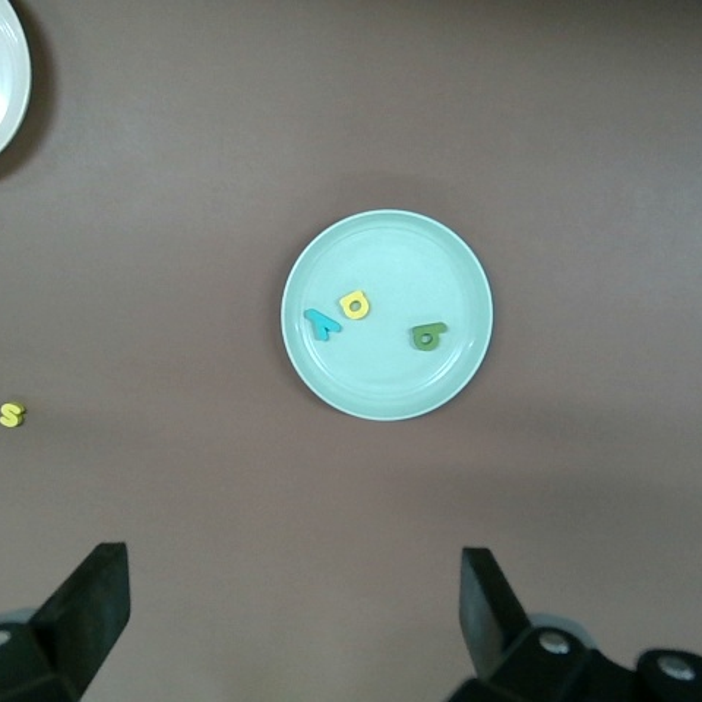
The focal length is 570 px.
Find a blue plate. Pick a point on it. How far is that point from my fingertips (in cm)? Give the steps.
Where the fingertips would meet: pixel (299, 559), depth ≈ 16.4 cm
Blue plate: pixel (386, 303), depth ≈ 55.0 cm
Forward = object depth − fingertip depth = 55.0 − 16.4 = 38.6 cm
Right of the fingertips ≈ 5.9 cm
Down from the fingertips ≈ -10.8 cm
Straight-line distance = √(forward² + right² + down²) = √(38.6² + 5.9² + (-10.8)²) = 40.5 cm
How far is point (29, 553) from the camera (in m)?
0.607
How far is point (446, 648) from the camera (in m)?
0.612
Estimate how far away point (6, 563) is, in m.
0.610
